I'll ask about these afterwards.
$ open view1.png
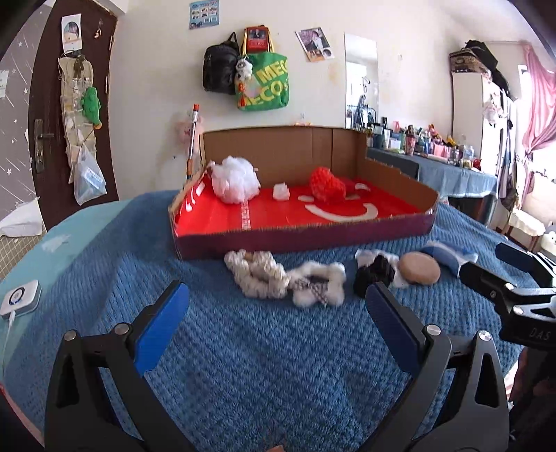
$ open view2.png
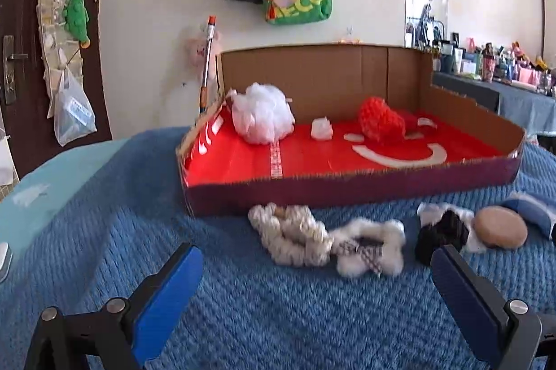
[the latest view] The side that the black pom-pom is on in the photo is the right.
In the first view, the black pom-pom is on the right.
